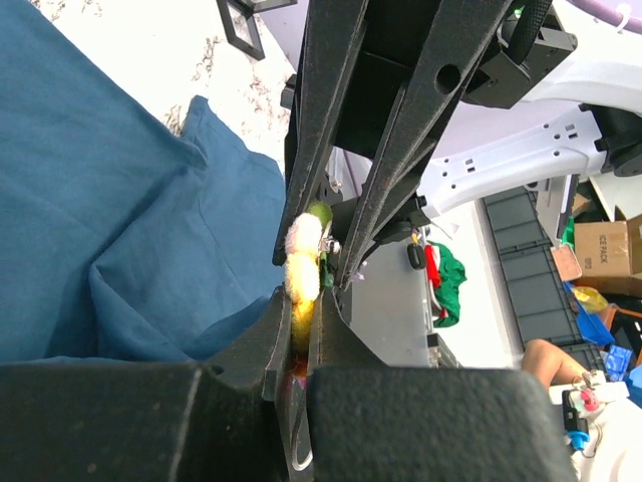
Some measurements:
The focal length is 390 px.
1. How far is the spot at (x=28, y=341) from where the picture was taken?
Around 7.8 in.
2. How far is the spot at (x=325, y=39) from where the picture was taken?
Around 5.2 in.
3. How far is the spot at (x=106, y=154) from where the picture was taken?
Around 10.6 in.
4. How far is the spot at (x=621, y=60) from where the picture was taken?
Around 10.9 in.
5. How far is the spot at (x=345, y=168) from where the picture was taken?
Around 27.8 in.
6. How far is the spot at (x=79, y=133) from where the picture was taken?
Around 10.1 in.
